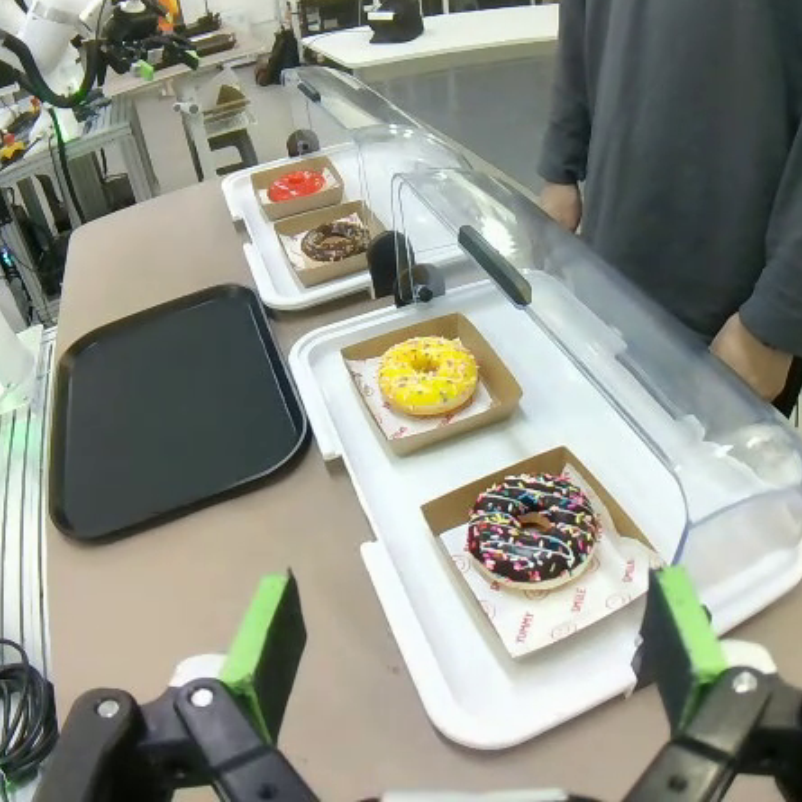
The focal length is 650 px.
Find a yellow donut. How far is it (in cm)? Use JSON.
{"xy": [429, 377], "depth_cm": 58.1}
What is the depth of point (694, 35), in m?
0.493
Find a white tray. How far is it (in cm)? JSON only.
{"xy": [489, 698], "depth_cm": 38.3}
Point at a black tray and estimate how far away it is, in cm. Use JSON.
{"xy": [181, 413], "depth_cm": 62.5}
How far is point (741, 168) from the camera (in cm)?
53.6
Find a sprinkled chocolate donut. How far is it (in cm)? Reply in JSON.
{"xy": [532, 532], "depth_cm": 44.4}
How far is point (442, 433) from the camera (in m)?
0.549
